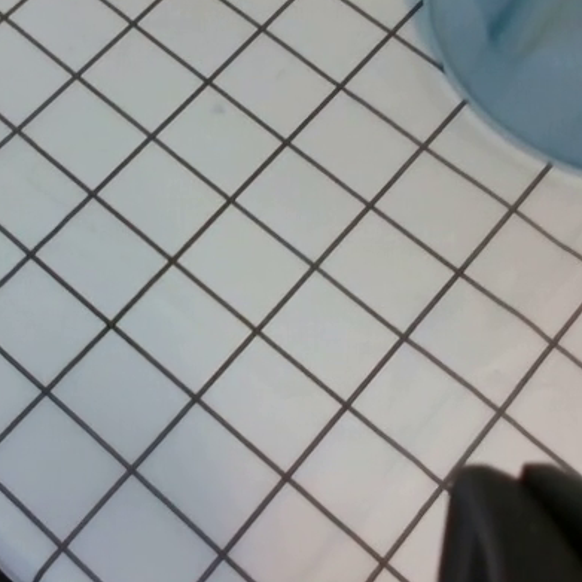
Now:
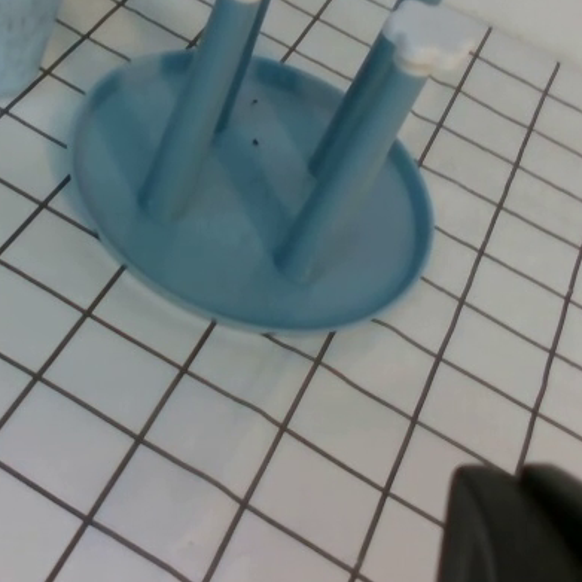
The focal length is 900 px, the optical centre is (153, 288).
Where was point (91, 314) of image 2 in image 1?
[427, 148]
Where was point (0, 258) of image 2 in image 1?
[346, 87]
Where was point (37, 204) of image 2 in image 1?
[386, 32]
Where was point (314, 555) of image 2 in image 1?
out of view
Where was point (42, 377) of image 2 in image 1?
[374, 206]
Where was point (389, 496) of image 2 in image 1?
out of view
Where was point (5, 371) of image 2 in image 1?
[341, 197]
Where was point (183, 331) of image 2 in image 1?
[517, 171]
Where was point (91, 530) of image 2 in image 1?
[406, 346]
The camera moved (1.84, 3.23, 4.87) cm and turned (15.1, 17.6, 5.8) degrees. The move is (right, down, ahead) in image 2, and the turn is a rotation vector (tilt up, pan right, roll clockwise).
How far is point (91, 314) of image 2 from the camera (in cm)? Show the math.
Same point in image 1: (427, 148)
Lens distortion: small
With the camera's turn undone = (427, 148) rotated by (-15.1, -17.6, -5.8) degrees = (138, 377)
Parallax in y = 377 - 314 = 63 px
Pixels from centre = 377 - 288 = 89 px
Depth = (focal length * move down - pixels from centre * move ahead) / parallax = (900 * 3.23 - 89 * 4.87) / 63 = (2907 - 433.43) / 63 = 2473.57 / 63 = 39.3 cm
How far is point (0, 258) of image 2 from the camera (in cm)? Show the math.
Same point in image 1: (346, 87)
Lens distortion: small
With the camera's turn undone = (346, 87) rotated by (-15.1, -17.6, -5.8) degrees = (55, 326)
Parallax in y = 326 - 258 = 68 px
Pixels from centre = 326 - 288 = 38 px
Depth = (focal length * move down - pixels from centre * move ahead) / parallax = (900 * 3.23 - 38 * 4.87) / 68 = (2907 - 185.06) / 68 = 2721.94 / 68 = 40.0 cm
